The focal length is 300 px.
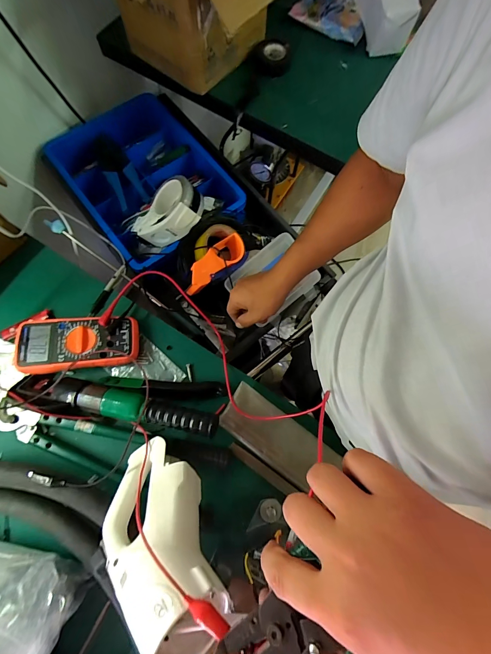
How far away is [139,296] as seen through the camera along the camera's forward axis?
0.602 meters

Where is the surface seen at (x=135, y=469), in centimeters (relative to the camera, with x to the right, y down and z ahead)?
(-14.8, 19.2, 40.7)

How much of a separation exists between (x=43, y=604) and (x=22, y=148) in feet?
2.942

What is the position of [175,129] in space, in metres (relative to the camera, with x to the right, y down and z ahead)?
(-0.164, -0.459, 0.704)

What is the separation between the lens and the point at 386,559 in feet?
0.490

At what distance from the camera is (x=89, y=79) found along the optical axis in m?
0.755

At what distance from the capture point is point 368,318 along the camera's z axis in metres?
0.334

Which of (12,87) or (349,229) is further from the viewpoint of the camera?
(12,87)

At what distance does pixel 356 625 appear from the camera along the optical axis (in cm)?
14.4

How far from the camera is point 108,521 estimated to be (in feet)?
1.154

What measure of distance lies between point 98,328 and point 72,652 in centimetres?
42.7

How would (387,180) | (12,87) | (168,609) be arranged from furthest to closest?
(12,87) → (387,180) → (168,609)

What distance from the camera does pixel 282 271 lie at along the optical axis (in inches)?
17.42

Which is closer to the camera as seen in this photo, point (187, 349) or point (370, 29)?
point (187, 349)

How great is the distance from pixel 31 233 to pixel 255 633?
74.8cm

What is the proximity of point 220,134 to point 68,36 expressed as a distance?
0.529 metres

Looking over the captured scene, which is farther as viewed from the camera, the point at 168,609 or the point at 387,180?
the point at 387,180

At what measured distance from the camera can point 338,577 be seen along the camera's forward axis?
0.520 feet

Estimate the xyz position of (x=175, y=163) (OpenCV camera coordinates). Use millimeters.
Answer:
(-159, -372, 691)

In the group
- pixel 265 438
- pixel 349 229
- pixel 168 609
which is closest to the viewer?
pixel 168 609

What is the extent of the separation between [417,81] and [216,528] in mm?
523

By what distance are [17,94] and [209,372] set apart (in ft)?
2.278

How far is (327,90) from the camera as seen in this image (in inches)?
27.69
